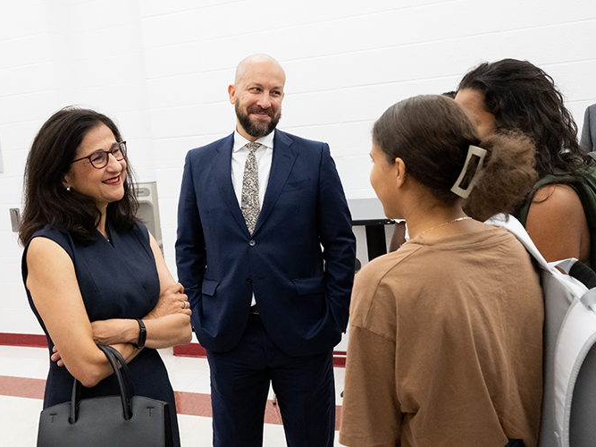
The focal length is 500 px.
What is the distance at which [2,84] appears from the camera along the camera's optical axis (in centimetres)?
416

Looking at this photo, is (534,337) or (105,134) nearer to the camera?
(534,337)

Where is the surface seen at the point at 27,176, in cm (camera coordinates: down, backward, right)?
(-14, -150, -82)

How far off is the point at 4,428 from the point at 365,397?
290 centimetres

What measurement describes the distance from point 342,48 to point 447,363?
2736 millimetres

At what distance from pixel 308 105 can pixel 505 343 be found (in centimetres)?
269

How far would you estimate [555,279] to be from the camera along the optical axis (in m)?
0.96

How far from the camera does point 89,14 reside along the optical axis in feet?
13.4

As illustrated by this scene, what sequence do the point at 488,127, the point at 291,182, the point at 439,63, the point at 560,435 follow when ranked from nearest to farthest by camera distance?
the point at 560,435 < the point at 488,127 < the point at 291,182 < the point at 439,63

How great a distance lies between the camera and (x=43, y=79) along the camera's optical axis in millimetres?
4065

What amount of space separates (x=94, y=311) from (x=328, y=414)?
3.55 ft

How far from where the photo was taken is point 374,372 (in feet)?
3.10

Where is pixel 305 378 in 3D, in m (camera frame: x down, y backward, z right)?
(0.61, -1.96, 0.03)

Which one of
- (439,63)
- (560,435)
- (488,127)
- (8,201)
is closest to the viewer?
(560,435)

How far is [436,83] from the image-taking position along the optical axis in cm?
317

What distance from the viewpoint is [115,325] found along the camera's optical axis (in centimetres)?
143

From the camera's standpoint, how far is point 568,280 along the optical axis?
0.96 m

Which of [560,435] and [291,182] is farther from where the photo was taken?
[291,182]

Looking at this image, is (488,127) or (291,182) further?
(291,182)

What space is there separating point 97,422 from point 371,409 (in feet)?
2.29

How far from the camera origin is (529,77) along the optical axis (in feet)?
4.48

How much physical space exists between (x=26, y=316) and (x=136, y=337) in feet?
11.4

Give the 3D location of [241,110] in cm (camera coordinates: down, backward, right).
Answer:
(-46, -204, -23)
